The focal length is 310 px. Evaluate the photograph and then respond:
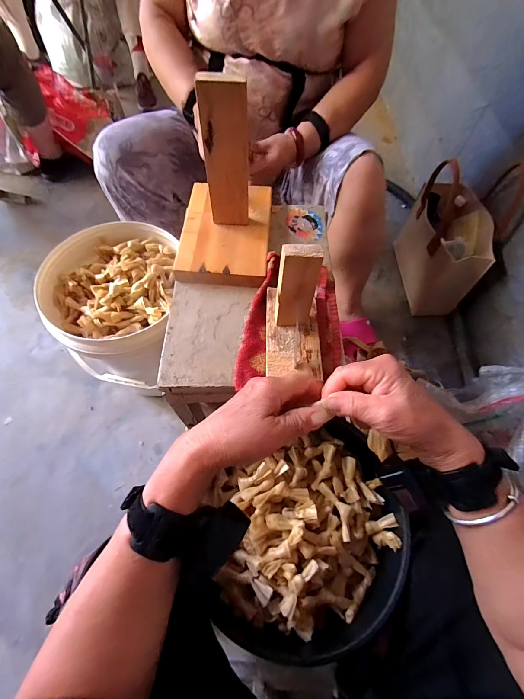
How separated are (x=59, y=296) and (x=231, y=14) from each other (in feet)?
2.028

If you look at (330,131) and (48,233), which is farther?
(48,233)

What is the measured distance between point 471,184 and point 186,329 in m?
1.097

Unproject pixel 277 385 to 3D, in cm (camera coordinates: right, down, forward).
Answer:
(1.4, 3.1, 27.0)

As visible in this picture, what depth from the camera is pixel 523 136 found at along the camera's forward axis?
2.603 feet

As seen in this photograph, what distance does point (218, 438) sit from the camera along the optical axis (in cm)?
24.9

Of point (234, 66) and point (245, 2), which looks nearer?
point (245, 2)

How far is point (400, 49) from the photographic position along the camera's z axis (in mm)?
1456

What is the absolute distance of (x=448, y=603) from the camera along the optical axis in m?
0.338

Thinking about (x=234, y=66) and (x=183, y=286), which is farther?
(x=234, y=66)

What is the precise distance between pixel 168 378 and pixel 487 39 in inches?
52.93

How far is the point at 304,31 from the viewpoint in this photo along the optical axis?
57.9cm

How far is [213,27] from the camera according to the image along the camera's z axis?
59.2 centimetres

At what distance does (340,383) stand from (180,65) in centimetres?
77.9

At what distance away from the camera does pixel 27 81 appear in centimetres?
107.0

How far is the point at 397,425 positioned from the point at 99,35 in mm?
2205

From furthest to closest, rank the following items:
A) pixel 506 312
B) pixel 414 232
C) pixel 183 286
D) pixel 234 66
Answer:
pixel 414 232 > pixel 506 312 > pixel 234 66 > pixel 183 286

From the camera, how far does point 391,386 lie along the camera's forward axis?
259 millimetres

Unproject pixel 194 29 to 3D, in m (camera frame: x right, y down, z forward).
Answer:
(-0.132, -0.628, 0.607)

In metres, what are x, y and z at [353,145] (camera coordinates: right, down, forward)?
(0.182, -0.406, 0.618)

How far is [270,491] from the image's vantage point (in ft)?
1.454

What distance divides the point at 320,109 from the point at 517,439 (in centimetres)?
77.6

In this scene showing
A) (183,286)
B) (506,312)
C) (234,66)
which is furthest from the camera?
(506,312)
